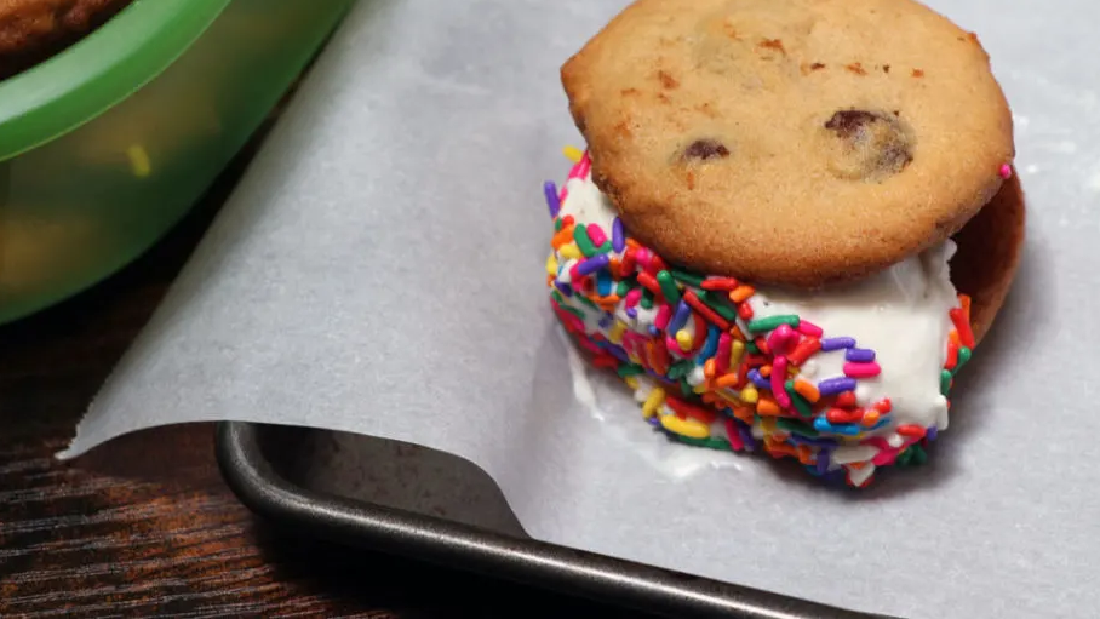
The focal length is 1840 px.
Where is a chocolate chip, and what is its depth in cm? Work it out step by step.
Location: (868, 144)
Endpoints: (826, 142), (912, 148)
Apparent size = √((912 - 826)² + (148 - 142)²) = 86 px
Physical size ≈ 1.2 cm
Depth = focal length × physical size / apparent size = 1840 × 1.2 / 86 = 25.7 cm
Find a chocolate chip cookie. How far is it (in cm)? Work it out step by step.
Location: (790, 125)
Endpoints: (569, 107), (1013, 148)
Apparent size = √((1013 - 569)² + (148 - 107)²) = 446 px
Physical size ≈ 6.6 cm
Depth = focal length × physical size / apparent size = 1840 × 6.6 / 446 = 27.2 cm
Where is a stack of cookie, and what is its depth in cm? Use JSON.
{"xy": [785, 216], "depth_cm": 26.3}
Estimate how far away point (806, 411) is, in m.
0.266
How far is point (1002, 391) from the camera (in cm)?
28.6
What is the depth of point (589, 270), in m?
0.275
